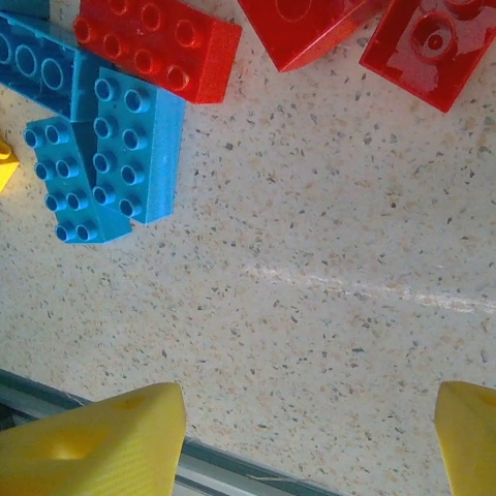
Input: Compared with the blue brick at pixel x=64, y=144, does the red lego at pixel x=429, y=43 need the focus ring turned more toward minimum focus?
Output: Yes.
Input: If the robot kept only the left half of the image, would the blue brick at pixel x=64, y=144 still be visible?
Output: Yes.
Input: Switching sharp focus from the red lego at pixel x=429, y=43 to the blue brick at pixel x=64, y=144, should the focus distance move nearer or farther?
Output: Farther.
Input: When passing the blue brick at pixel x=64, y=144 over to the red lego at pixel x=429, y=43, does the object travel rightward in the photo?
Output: Yes.
